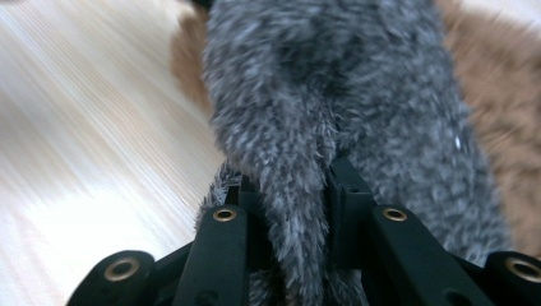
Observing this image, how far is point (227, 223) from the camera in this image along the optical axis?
6.9cm

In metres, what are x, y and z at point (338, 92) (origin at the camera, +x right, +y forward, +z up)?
(0.027, 0.110, 0.024)

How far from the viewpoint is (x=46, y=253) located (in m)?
0.17

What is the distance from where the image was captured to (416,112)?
119 millimetres

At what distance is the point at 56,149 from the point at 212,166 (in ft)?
0.35

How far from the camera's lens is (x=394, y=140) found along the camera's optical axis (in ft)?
0.39

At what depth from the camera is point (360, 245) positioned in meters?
0.08

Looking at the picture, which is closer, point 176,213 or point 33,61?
point 176,213

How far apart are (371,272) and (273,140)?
4.4 centimetres

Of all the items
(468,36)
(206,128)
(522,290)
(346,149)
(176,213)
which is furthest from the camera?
(468,36)

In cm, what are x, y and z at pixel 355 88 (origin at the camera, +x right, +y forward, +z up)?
(3.4, 11.2, 2.6)

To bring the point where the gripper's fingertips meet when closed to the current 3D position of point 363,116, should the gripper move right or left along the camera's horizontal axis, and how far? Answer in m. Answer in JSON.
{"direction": "right", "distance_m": 0.030}

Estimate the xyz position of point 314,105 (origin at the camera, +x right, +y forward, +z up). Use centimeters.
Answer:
(1.6, 9.7, 1.7)

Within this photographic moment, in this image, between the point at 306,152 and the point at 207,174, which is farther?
the point at 207,174

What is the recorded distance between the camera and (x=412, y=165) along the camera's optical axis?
11.7 cm

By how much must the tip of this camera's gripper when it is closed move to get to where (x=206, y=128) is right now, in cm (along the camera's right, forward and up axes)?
(-5.5, 8.8, 2.4)

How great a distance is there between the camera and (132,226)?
17.4 cm

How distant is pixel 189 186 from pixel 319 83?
120 millimetres

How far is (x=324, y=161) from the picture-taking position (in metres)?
0.09

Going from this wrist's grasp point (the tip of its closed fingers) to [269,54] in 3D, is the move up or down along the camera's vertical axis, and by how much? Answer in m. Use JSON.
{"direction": "up", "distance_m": 0.038}

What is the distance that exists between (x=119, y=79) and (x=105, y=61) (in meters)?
0.02

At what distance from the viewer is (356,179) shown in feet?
0.27

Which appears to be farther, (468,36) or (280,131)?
(468,36)

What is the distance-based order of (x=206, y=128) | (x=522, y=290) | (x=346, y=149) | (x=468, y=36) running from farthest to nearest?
(x=468, y=36), (x=206, y=128), (x=346, y=149), (x=522, y=290)

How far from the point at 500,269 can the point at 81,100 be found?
245mm

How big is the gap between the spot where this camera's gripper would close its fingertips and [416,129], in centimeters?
5.7

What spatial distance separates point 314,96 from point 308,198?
0.129 ft
